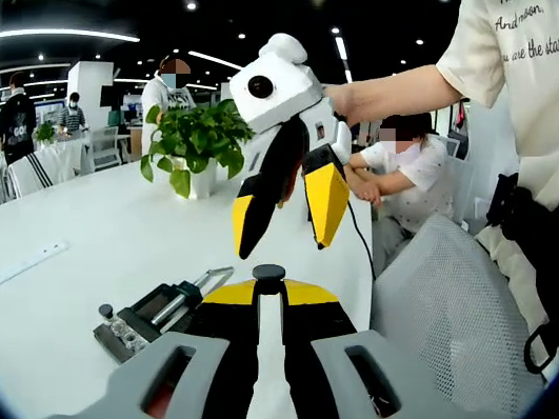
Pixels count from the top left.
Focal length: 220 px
> Taking depth into account, what's the distance between the surface at column 135, row 258 and the surface at column 342, row 204, in centimetres?
40.2cm
> What's the distance to the surface at column 290, row 253 from the camera position, in centimetres?
44.7cm
> Let me know whether the surface at column 396, row 178 is farther from the camera than 100cm.
No
